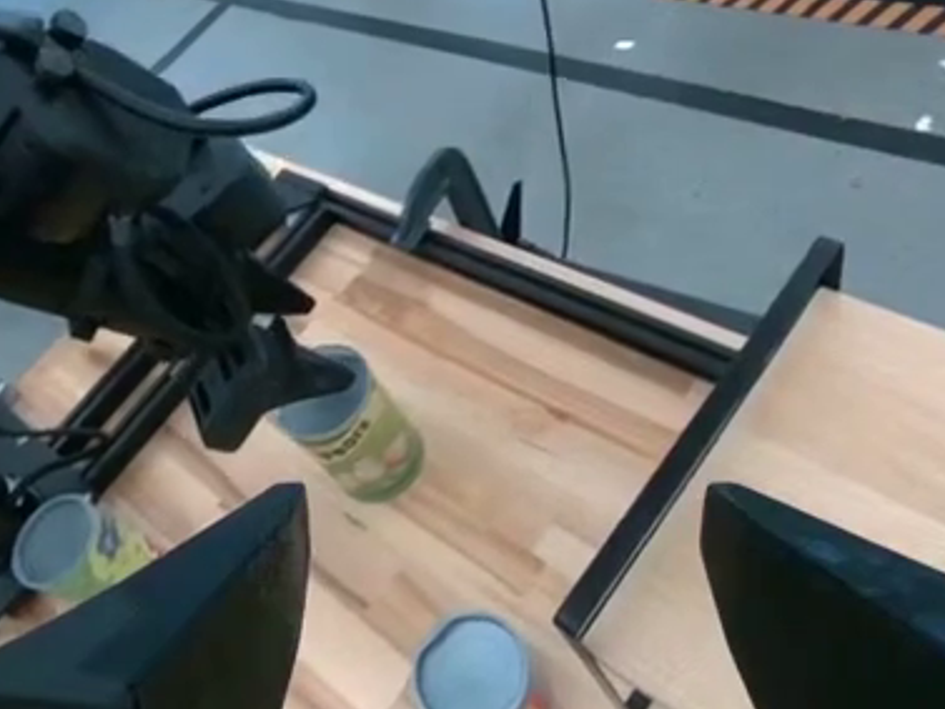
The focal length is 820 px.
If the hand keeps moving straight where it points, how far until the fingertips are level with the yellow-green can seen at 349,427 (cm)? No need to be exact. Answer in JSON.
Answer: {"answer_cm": 35}
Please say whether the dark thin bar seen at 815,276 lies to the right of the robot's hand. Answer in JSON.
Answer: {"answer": true}
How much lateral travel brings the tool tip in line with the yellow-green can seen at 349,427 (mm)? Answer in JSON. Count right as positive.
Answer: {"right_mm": -67}
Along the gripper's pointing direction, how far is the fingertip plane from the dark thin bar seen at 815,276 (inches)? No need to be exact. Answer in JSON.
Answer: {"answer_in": 10}
